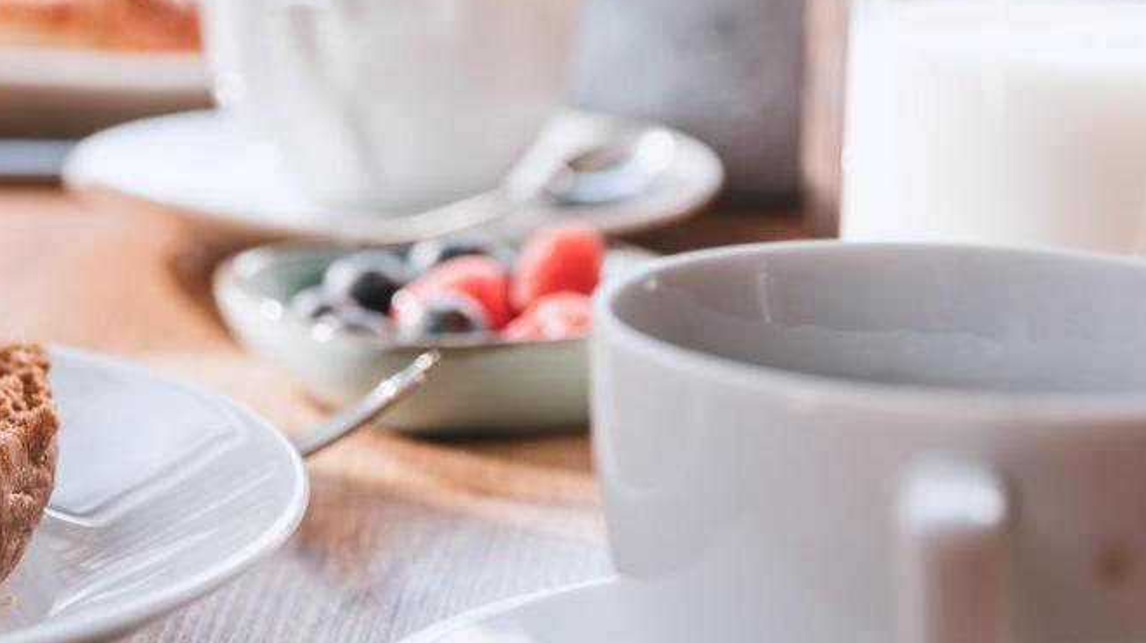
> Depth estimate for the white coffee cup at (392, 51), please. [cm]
Approximately 84.0 cm.
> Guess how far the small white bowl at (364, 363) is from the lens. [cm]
The small white bowl at (364, 363) sits about 71.6 cm away.
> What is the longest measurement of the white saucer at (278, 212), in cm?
Around 15.8 cm long.
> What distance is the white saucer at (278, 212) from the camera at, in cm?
85.8 cm, roughly.
